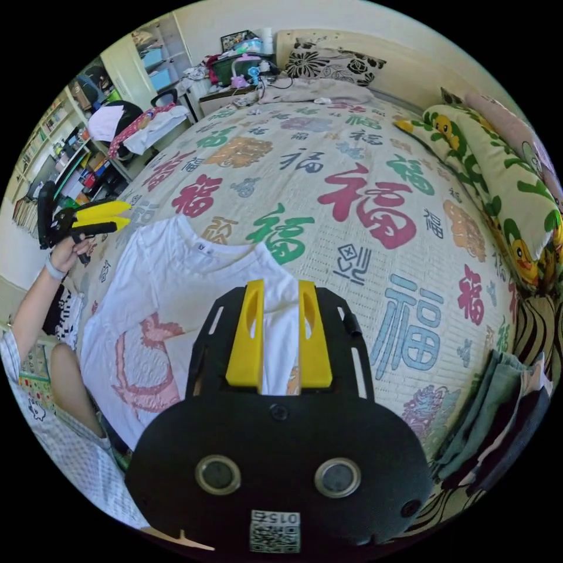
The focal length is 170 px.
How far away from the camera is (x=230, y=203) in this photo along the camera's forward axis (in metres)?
0.36

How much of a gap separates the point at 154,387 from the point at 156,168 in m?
0.84

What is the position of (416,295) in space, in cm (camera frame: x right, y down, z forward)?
(26.4, 1.8, 25.6)

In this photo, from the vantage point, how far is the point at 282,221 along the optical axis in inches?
12.69

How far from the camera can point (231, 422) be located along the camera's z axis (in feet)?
0.14

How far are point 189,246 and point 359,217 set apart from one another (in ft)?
1.24

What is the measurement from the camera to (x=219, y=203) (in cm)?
36.2

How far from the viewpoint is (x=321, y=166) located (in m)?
0.37

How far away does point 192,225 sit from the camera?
35.3 centimetres

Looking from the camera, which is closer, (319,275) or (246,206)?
(319,275)

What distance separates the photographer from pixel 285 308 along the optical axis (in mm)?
273

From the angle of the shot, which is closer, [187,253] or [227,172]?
[187,253]

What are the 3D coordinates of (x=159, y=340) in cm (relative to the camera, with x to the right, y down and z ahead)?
(-25.3, 11.4, 28.3)

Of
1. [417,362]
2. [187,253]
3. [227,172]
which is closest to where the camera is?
[417,362]

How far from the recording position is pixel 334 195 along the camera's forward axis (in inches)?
13.09

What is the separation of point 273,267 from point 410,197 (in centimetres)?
40.9

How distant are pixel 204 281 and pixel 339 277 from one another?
25.5cm

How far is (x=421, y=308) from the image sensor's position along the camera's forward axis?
0.25 meters

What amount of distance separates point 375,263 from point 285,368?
9.76 inches

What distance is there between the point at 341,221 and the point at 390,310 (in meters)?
0.20

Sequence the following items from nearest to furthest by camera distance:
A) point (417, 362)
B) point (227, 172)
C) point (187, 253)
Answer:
point (417, 362)
point (187, 253)
point (227, 172)

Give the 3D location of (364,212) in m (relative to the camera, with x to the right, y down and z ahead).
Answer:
(0.185, -0.162, 0.314)

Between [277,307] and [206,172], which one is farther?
[206,172]
